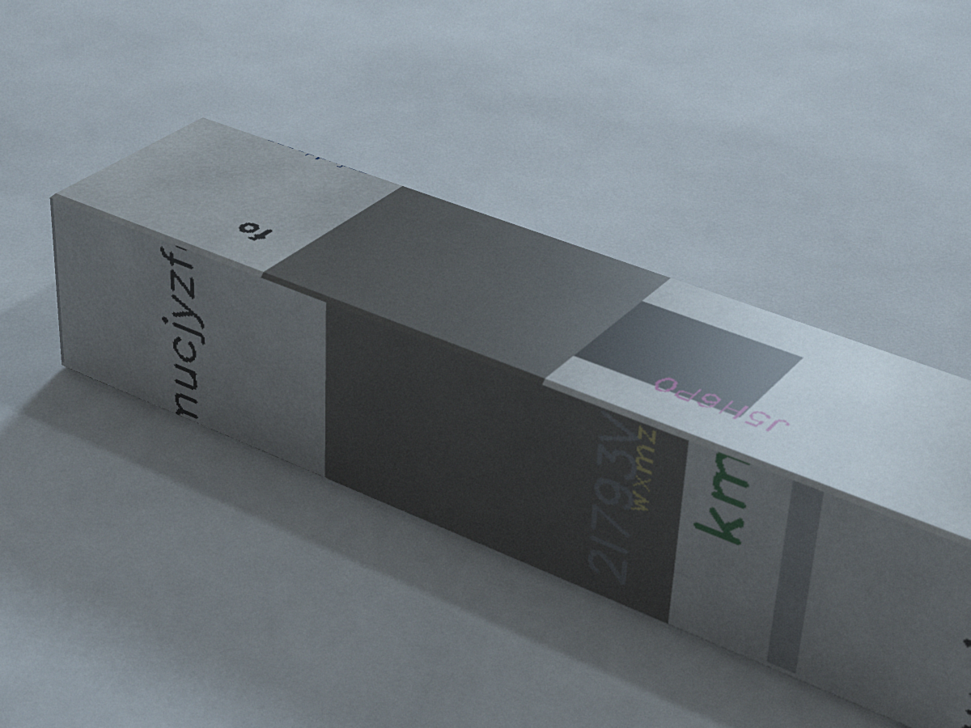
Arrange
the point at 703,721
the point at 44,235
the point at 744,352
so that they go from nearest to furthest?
1. the point at 703,721
2. the point at 744,352
3. the point at 44,235

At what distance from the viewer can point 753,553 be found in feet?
1.096

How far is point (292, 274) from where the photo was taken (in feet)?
1.212

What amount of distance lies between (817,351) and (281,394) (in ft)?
0.313

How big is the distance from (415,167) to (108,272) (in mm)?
117

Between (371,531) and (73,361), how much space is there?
0.251 ft

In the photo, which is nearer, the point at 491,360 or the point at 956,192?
the point at 491,360

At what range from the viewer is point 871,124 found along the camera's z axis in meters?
0.524

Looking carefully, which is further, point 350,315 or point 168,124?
point 168,124

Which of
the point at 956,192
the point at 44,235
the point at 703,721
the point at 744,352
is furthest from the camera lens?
the point at 956,192

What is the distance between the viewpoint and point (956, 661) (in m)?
0.321

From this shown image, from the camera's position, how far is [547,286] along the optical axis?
37.0 cm

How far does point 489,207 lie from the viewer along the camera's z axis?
477 mm

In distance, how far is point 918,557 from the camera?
317 mm

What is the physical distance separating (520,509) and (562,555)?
0.034 ft

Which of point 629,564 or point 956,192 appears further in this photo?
point 956,192

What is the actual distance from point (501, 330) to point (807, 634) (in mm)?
71

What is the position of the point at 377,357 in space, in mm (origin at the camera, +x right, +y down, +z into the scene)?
(-18, -1, 362)

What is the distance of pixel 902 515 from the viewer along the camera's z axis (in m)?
0.316

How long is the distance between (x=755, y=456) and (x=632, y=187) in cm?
17.1

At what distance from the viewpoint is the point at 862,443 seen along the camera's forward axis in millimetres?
332

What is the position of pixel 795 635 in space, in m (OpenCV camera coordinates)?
(0.049, 0.043, 0.337)

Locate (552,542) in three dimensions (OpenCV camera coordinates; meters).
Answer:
(0.011, 0.030, 0.358)
